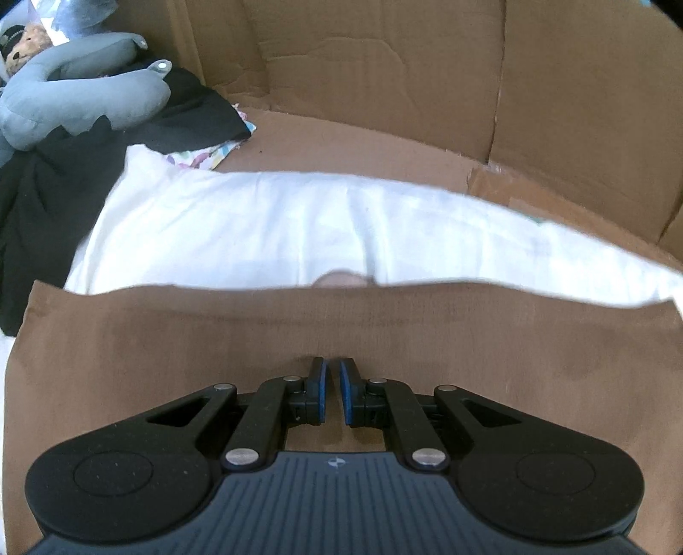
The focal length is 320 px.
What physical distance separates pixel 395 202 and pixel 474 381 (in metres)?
0.142

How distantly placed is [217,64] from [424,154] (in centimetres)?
33.6

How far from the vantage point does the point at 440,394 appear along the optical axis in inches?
3.30

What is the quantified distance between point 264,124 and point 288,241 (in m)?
0.251

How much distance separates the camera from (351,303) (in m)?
0.172

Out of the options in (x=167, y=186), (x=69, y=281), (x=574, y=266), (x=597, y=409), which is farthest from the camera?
(x=167, y=186)

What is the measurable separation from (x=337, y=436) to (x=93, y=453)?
0.342 feet

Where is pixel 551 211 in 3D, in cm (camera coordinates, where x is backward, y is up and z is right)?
(-23.4, 6.9, 19.1)

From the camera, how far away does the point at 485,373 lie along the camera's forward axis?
14.5cm

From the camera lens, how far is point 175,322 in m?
0.179

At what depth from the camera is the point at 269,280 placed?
0.200 meters

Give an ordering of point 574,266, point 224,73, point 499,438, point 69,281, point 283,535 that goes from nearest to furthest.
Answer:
point 283,535
point 499,438
point 574,266
point 69,281
point 224,73

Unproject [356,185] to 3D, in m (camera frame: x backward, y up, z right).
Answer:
(-0.245, 0.083, 0.013)

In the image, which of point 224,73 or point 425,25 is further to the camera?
point 224,73

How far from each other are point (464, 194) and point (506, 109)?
100 mm

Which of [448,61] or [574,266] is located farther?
[448,61]

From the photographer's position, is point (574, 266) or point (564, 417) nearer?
point (564, 417)

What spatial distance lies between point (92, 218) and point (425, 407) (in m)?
0.298

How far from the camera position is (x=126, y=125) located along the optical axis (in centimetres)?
25.8

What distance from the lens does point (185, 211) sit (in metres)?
0.248

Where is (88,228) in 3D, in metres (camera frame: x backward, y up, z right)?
(-0.214, 0.054, -0.228)

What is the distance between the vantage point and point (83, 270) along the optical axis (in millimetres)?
213

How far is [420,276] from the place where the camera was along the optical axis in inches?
7.52
